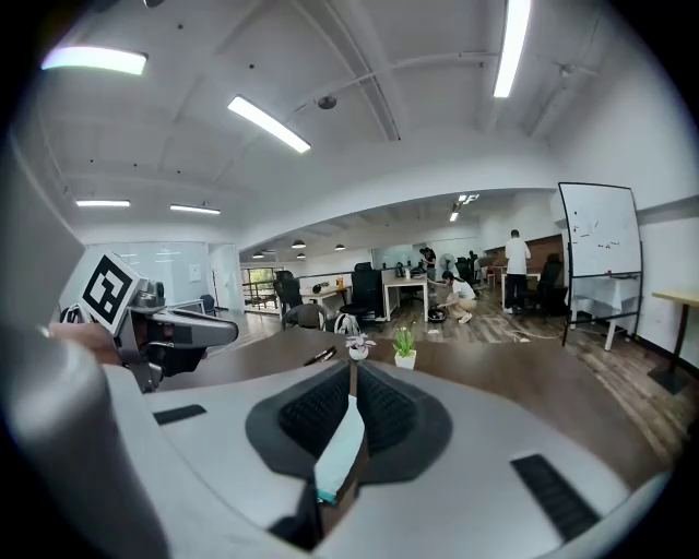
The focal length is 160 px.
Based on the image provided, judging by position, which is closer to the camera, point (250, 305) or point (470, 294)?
point (470, 294)

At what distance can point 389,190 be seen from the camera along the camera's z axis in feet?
8.66

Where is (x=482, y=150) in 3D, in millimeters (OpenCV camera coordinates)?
(2109, -2155, 1864)

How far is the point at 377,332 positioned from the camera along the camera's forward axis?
2.52 metres

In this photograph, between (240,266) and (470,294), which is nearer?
(470,294)

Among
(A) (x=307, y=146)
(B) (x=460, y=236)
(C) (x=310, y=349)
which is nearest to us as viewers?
(C) (x=310, y=349)

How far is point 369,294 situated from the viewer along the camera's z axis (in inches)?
104.29

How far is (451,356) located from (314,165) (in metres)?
4.11

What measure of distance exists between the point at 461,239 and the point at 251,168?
20.123 ft

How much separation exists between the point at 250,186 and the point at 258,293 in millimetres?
3153

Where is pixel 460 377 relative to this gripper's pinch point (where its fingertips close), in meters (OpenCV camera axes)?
(0.275, 0.192, 0.232)

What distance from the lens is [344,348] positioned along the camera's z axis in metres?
0.60

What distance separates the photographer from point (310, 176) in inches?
128.95

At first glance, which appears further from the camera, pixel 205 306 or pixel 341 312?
pixel 205 306

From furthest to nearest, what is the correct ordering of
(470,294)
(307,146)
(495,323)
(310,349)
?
(470,294) → (495,323) → (307,146) → (310,349)

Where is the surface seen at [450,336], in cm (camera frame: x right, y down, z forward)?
(131.5, 77.2, 200.1)

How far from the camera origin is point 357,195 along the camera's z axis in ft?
9.49

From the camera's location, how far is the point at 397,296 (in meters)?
3.88

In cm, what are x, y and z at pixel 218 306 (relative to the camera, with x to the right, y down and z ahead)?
(-482.0, 92.0, 485.5)

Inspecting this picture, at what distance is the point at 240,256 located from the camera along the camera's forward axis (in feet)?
15.41

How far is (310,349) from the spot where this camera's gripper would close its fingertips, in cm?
57.4

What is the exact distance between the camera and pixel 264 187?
12.368 feet

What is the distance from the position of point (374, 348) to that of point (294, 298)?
2039 mm

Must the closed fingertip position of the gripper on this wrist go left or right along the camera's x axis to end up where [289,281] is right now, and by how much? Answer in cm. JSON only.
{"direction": "left", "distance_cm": 94.7}

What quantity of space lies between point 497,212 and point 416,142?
3.78 meters

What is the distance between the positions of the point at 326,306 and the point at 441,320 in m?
2.02

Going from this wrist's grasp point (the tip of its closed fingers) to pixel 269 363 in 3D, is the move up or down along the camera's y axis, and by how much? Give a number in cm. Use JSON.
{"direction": "down", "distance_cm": 24.0}
